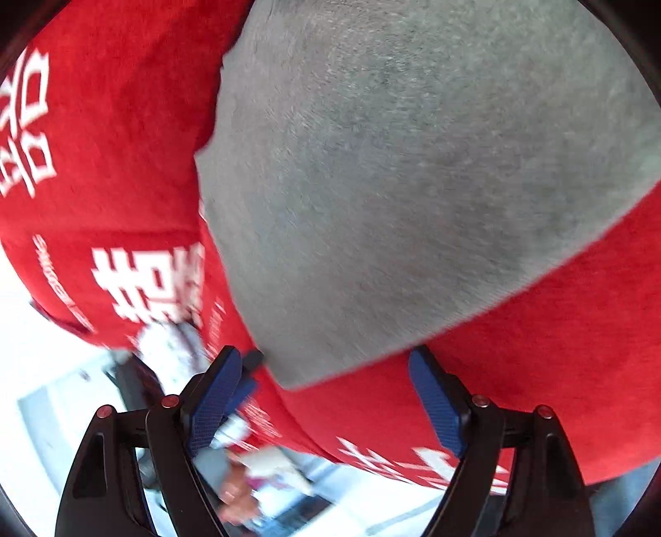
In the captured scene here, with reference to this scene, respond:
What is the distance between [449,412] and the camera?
0.068 m

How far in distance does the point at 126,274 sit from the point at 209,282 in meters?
0.220

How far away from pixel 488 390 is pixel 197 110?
1.232 ft

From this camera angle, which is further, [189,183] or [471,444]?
[189,183]

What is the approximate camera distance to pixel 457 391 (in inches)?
2.92

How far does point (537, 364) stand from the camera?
6.5 centimetres

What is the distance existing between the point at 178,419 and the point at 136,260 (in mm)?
525

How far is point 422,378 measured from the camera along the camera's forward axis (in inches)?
3.82

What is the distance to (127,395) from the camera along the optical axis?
165 millimetres

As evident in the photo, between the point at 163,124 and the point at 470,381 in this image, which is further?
the point at 163,124

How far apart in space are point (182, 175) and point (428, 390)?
39.7 cm

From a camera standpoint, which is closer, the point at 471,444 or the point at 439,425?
the point at 471,444

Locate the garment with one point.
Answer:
(413,165)

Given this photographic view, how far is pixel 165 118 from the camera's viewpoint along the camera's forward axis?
214 mm

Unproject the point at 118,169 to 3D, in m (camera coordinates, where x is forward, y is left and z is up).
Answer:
(0.228, 0.272, 0.147)

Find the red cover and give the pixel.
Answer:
(557, 351)

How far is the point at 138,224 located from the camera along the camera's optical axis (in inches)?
13.80

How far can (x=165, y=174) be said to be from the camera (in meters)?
0.290

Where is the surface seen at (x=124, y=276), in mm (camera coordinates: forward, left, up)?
(460, 465, 11)
